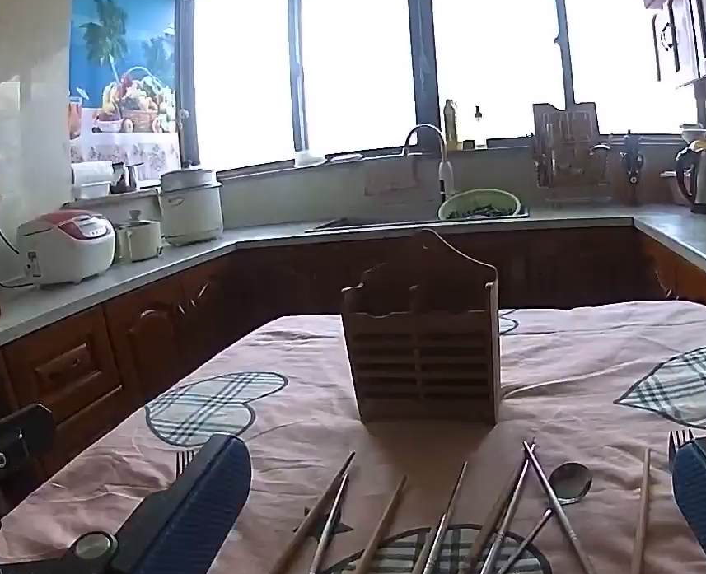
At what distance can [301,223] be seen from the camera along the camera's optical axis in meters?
2.29

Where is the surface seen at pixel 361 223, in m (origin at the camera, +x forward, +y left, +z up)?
(2.093, -0.031, 0.261)

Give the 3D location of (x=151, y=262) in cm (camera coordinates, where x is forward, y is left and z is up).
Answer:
(159.9, 67.6, 8.1)

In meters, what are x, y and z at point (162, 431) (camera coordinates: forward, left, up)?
(0.544, 0.227, -0.163)

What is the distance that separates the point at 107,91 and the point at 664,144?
2463 millimetres

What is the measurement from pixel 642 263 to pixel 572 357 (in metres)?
1.05

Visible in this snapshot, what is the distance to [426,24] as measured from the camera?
2.17 meters

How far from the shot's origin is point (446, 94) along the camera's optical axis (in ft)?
7.03

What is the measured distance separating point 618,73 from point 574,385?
206.2 centimetres

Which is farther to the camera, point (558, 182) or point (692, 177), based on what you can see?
point (558, 182)

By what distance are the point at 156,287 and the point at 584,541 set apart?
4.673 ft

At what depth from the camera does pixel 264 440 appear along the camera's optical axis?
0.51 m

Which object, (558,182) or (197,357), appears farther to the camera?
(558,182)

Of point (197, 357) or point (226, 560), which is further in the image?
point (197, 357)

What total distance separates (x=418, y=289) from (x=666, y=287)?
992mm

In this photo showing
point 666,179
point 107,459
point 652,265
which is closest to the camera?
point 107,459

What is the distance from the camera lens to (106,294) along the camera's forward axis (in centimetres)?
126.2

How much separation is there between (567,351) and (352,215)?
181.4 centimetres

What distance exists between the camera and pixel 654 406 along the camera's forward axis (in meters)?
0.42

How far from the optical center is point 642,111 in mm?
1960

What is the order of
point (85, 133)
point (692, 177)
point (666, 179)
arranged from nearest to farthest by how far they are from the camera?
point (692, 177) < point (666, 179) < point (85, 133)

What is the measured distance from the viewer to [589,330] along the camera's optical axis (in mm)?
634

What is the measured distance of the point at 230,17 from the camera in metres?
2.46
